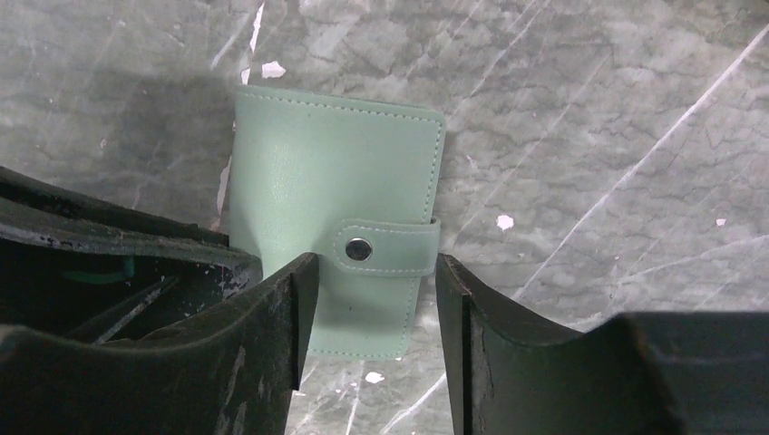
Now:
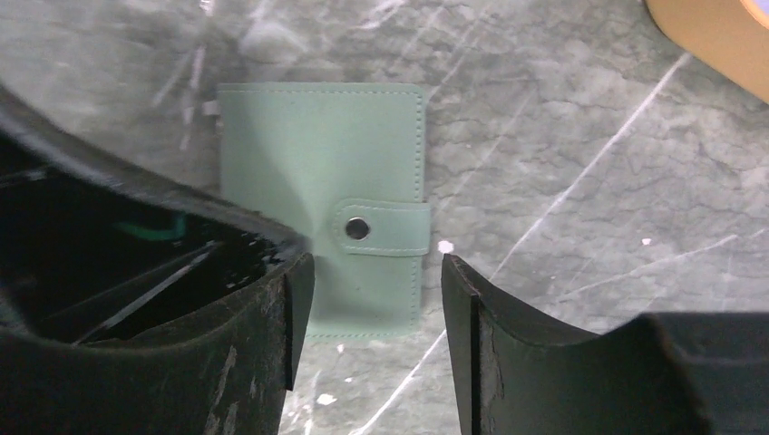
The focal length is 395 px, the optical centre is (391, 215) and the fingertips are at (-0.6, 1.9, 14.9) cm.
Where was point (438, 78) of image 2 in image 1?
[505, 41]
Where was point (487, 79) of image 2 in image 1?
[557, 42]
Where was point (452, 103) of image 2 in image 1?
[519, 68]
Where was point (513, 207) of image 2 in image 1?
[578, 182]
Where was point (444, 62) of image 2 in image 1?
[513, 24]
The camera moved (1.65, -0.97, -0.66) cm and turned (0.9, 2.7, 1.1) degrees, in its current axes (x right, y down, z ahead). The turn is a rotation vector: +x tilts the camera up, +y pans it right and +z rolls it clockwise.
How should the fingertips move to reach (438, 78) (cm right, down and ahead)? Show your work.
In image 1: (505, 41)
Lens distortion: small
Corrected for the turn = (505, 41) rotated by (-0.9, -2.7, -1.1) degrees = (481, 48)
Shift in x = 481 − 438 = 43 px
Pixels from centre = 481 − 391 = 90 px
Depth = (focal length × move right − pixels from centre × move ahead) / shift = (395 × 1.65 − 90 × (-0.66)) / 43 = (651.75 − (-59.4)) / 43 = 711.15 / 43 = 16.5 cm
Right of the camera = (x − centre x) × depth / focal length = (438 − 391) × 16.5 / 395 = 2.0 cm
Down from the camera = (y − centre y) × depth / focal length = (78 − 215) × 16.5 / 395 = -5.7 cm
From the fingertips = (right, down, depth) − fingertips = (2.0, -5.7, 16.5) − (-0.6, 1.9, 14.9) = (2.6, -7.6, 1.6) cm
Between the fingers? no
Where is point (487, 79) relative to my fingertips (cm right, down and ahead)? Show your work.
In image 1: (557, 42)
Lens distortion: small
Corrected for the turn = (557, 42) rotated by (-0.9, -2.7, -1.1) degrees = (531, 49)
Shift in x = 531 − 487 = 44 px
Pixels from centre = 531 − 391 = 140 px
Depth = (focal length × move right − pixels from centre × move ahead) / shift = (395 × 1.65 − 140 × (-0.66)) / 44 = (651.75 − (-92.4)) / 44 = 744.15 / 44 = 16.9 cm
Right of the camera = (x − centre x) × depth / focal length = (487 − 391) × 16.9 / 395 = 4.1 cm
Down from the camera = (y − centre y) × depth / focal length = (79 − 215) × 16.9 / 395 = -5.8 cm
From the fingertips = (right, down, depth) − fingertips = (4.1, -5.8, 16.9) − (-0.6, 1.9, 14.9) = (4.7, -7.7, 2.0) cm
Between the fingers? no
